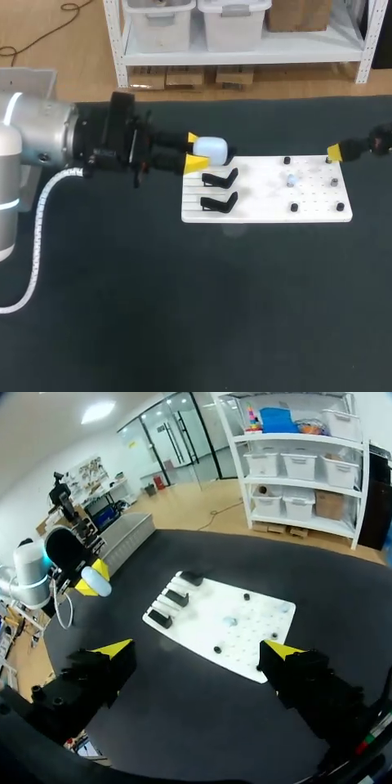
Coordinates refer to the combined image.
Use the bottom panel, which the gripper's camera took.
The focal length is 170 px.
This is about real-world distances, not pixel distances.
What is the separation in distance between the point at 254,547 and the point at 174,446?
4.05m

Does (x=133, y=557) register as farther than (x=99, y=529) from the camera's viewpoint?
No

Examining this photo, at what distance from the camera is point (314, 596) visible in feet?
0.94

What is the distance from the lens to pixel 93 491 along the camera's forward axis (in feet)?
10.54

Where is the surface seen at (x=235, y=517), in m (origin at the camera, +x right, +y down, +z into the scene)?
(0.481, -0.870, 1.964)

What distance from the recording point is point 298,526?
4.670 ft

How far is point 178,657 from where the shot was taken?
30.9 cm

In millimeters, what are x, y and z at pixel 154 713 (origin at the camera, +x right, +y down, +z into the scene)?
(-78, 230, 249)

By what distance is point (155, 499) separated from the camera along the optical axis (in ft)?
11.41

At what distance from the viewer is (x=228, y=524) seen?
190.5cm

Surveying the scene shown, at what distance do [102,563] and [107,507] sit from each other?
394.0 centimetres

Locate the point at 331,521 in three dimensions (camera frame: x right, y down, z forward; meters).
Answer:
(1.279, -0.628, 1.178)

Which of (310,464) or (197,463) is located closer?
(310,464)

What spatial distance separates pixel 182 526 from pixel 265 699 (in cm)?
225.7

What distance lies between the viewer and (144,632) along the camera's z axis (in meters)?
0.37

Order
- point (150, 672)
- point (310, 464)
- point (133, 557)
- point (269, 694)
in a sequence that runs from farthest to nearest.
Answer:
point (310, 464) → point (133, 557) → point (150, 672) → point (269, 694)

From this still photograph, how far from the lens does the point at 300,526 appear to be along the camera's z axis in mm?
1327

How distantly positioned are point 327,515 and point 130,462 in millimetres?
4834

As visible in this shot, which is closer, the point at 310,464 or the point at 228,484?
the point at 310,464

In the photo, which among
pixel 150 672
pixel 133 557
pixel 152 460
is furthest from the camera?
pixel 152 460

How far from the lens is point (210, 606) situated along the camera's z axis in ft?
1.16

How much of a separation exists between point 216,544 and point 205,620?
0.814 ft

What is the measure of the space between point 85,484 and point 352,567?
15.620 ft
